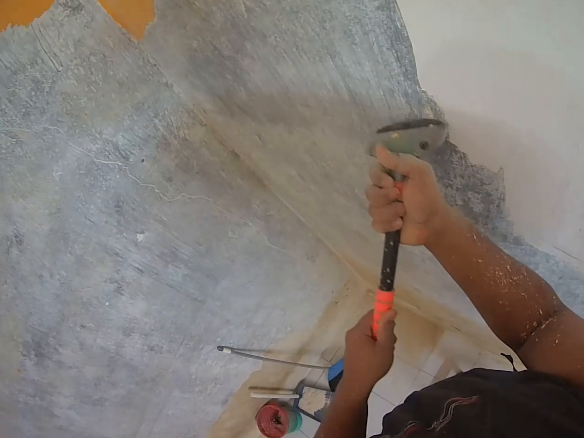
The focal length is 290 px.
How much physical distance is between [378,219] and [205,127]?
0.74 m

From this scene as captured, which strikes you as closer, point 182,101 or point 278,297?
point 182,101

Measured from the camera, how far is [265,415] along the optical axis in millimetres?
1736

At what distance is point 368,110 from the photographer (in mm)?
331

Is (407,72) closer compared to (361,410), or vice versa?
(407,72)

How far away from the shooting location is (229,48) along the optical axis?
0.40 m

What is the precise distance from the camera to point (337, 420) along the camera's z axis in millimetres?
322

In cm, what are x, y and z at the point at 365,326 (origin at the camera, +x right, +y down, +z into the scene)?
(9.5, 14.4, 35.3)

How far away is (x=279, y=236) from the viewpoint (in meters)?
1.27

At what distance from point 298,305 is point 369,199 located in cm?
134.7

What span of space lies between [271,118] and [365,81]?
11.85 inches

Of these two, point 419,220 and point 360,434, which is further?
point 360,434

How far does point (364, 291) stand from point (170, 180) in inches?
63.62

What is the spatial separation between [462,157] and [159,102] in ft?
2.64

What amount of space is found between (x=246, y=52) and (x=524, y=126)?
2752mm

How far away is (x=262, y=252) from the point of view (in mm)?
1245

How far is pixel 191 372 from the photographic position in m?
1.23

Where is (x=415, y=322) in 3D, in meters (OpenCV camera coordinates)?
(0.782, 0.686, 1.648)

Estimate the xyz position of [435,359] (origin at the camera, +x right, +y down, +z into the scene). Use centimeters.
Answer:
(88.9, 92.6, 150.9)

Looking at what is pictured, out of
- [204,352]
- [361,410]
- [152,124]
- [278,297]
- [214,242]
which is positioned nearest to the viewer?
[361,410]

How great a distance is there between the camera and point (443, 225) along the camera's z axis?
0.28 m

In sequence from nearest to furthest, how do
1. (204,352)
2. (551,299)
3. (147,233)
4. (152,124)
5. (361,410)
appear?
1. (551,299)
2. (361,410)
3. (152,124)
4. (147,233)
5. (204,352)

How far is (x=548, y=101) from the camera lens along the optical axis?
70.34 inches
